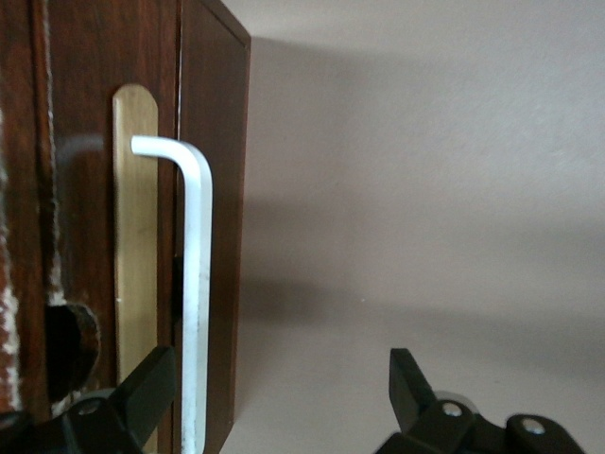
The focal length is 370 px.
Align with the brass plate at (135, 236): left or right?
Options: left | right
left
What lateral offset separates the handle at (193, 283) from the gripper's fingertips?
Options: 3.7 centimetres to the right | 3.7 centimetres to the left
3.7 centimetres to the left
